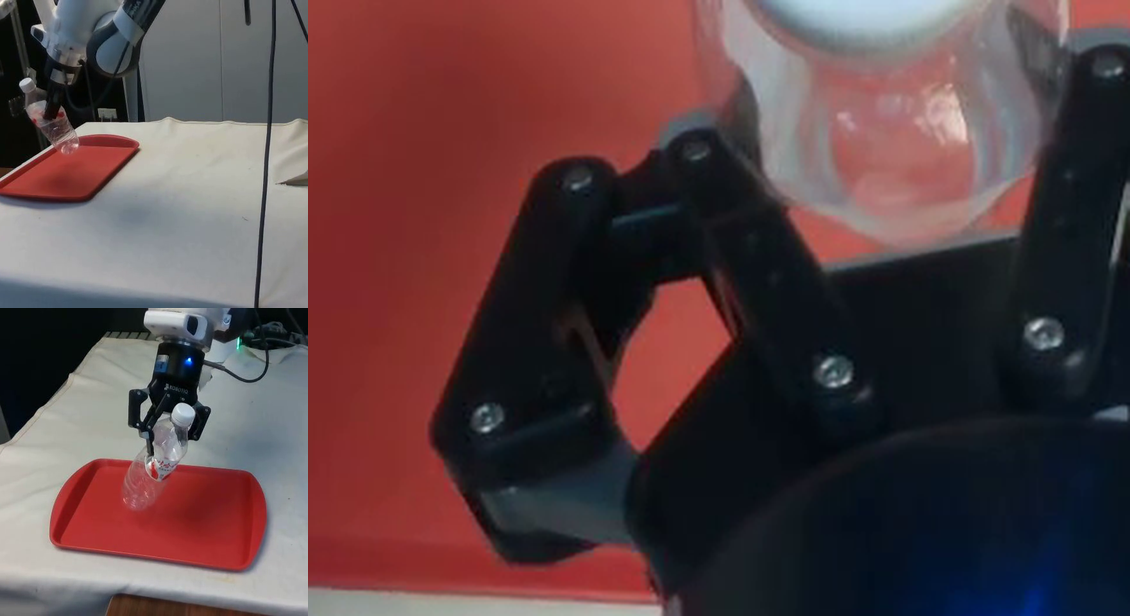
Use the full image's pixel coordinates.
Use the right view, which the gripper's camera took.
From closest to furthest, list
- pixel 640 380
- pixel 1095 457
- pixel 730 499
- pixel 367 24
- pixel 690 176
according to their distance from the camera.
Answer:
pixel 1095 457 < pixel 730 499 < pixel 690 176 < pixel 367 24 < pixel 640 380

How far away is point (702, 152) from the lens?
7.18 inches

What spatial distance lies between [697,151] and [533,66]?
216 mm

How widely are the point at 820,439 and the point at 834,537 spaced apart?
21 millimetres

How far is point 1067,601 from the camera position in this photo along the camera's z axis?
107 mm

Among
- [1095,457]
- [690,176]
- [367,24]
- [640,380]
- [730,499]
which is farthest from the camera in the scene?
[640,380]

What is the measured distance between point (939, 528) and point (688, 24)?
30.2 centimetres

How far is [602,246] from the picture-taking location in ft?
0.61

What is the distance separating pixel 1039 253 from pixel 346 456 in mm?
288

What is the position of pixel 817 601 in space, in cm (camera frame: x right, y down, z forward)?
(0.8, 2.3, 11.4)

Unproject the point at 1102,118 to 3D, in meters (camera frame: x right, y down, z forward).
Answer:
(0.044, -0.022, 0.162)

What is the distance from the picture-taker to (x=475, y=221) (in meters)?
0.39

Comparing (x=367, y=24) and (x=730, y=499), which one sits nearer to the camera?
(x=730, y=499)

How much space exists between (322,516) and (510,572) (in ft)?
0.18

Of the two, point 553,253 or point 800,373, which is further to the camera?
point 553,253

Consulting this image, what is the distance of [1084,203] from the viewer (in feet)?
0.49

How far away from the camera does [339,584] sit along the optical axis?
0.39m

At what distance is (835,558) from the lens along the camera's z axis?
11.6 cm

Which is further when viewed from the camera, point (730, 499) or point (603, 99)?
point (603, 99)

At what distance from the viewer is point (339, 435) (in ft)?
1.29

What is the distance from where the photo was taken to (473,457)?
15.8cm

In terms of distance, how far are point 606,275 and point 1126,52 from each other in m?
0.07

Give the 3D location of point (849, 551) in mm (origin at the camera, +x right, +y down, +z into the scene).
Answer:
(11, 20, 116)
